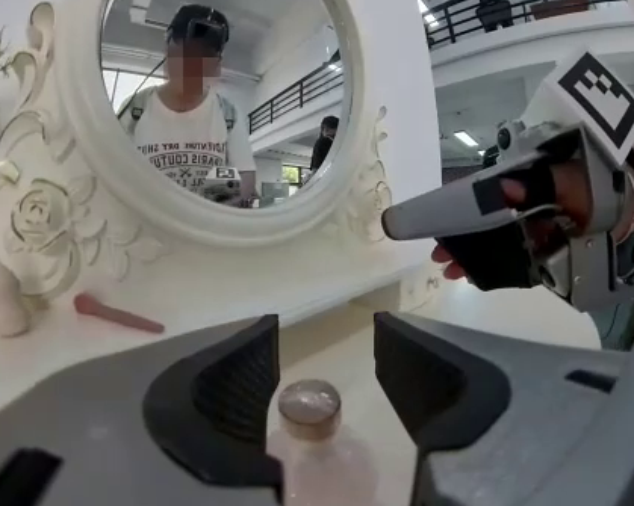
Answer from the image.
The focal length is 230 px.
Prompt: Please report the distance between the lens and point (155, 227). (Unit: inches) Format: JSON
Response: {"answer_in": 8.8}

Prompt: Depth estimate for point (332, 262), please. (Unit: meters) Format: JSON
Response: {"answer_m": 0.418}

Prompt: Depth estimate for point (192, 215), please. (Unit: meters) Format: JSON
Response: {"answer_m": 0.242}

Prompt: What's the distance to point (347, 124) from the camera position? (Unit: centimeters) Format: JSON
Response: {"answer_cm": 40.5}

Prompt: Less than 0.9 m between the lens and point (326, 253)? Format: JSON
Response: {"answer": true}

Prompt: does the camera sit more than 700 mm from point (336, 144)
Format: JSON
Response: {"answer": false}

